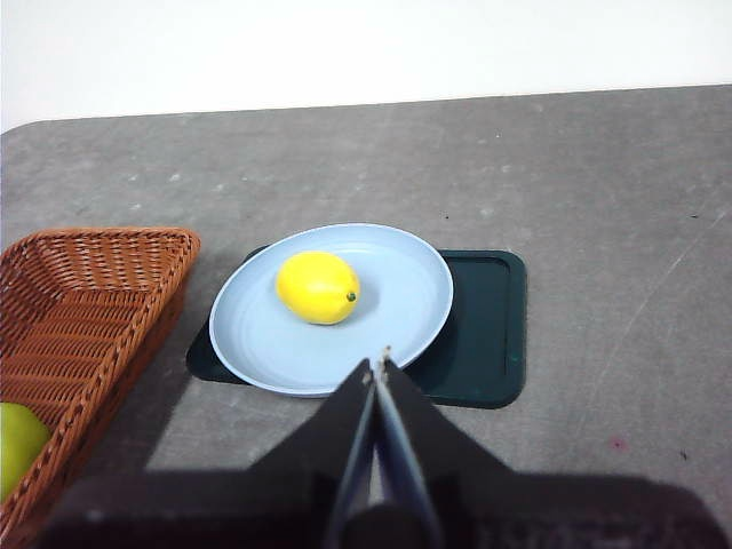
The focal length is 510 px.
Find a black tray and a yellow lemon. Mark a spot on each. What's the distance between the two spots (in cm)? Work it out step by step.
Black tray: at (485, 333), depth ≈ 39.7 cm
Yellow lemon: at (317, 287), depth ≈ 38.8 cm
Difference in the image plane ≈ 13.3 cm
Depth difference = 39.7 − 38.8 = 0.9 cm
Total distance = √(difference in the image plane² + depth difference²) = √(13.3² + 0.9²) = 13.3 cm
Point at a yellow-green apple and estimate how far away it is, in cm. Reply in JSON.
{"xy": [17, 446], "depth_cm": 30.8}
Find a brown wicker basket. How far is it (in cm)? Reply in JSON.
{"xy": [79, 299], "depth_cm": 49.0}
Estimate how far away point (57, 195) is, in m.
0.678
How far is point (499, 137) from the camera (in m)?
0.630
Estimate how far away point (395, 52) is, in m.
0.702
